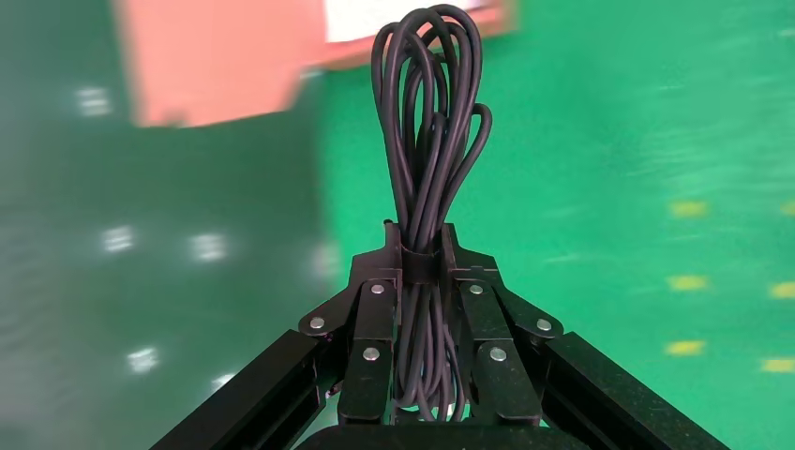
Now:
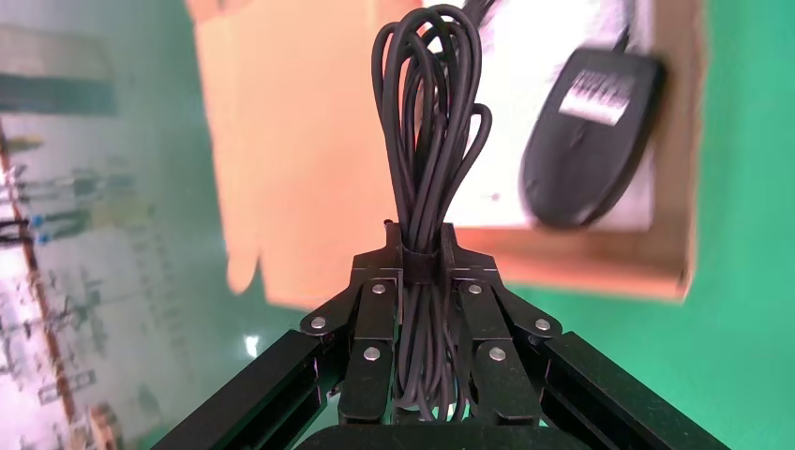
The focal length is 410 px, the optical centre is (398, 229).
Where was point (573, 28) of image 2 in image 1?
out of view
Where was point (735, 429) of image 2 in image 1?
[550, 161]
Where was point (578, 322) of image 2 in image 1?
hidden
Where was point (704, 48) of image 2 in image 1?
out of view
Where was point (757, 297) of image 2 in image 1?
[547, 54]
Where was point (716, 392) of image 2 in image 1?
[536, 137]
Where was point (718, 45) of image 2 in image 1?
out of view
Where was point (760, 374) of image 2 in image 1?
[557, 112]
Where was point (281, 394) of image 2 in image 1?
on the gripper
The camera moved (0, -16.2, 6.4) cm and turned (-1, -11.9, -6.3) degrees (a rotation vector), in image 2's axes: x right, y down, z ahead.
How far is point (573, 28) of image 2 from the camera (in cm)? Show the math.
Match in image 1: out of view, so can't triangulate
Depth ≈ 24.6 cm
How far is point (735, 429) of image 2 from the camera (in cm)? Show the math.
Match in image 1: (550, 161)
Lens distortion: small
Corrected for the turn = (550, 161) rotated by (1, 11.9, 6.3) degrees = (665, 170)
Disparity in y = 170 − 429 = -259 px
Pixels from centre = 170 − 229 = -59 px
Depth = (focal length × move down − pixels from centre × move ahead) ÷ disparity = (410 × (-16.2) − (-59) × 6.4) ÷ (-259) = (-6642 − (-377.6)) ÷ (-259) = -6264.4 ÷ (-259) = 24.2 cm
